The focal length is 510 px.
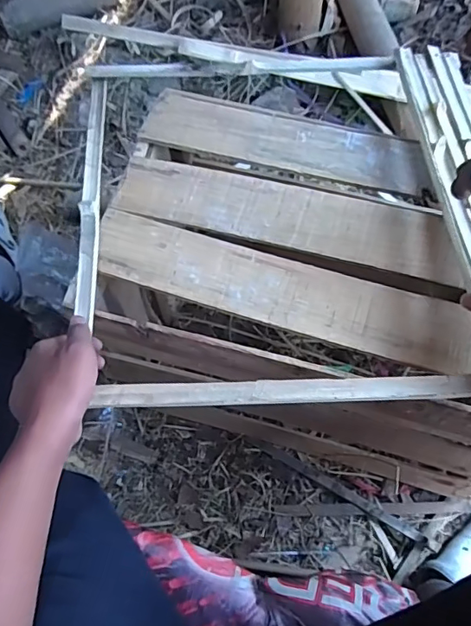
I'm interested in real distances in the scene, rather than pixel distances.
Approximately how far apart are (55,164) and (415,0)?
0.848 metres

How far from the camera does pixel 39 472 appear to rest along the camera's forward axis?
41.2 centimetres

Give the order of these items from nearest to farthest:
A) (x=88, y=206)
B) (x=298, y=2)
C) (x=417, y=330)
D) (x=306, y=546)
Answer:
(x=417, y=330)
(x=88, y=206)
(x=306, y=546)
(x=298, y=2)

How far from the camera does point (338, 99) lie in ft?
3.683

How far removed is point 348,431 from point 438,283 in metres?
0.345

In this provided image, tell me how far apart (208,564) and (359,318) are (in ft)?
1.078

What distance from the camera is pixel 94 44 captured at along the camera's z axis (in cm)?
120.8

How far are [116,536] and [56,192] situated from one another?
0.759m

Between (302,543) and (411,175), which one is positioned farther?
(302,543)

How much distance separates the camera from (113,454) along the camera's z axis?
2.796ft

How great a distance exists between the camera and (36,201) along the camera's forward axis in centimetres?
103.4

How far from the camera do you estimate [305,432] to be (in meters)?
0.861

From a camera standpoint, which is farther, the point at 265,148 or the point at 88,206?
the point at 265,148

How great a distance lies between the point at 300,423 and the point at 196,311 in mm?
283

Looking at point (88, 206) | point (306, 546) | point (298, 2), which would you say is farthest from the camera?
point (298, 2)

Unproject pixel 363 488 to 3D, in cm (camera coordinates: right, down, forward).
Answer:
(21.5, 29.8, 82.8)

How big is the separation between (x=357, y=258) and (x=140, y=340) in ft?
0.902

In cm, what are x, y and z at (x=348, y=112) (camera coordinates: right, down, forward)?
(23.6, -40.8, 111.6)

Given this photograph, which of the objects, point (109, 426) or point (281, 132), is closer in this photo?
point (281, 132)

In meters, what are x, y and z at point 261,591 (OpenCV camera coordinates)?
(0.030, 0.322, 0.554)

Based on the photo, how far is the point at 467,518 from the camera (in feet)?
2.613

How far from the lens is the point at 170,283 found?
0.601 meters

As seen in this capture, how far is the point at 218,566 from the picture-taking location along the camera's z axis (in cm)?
55.4
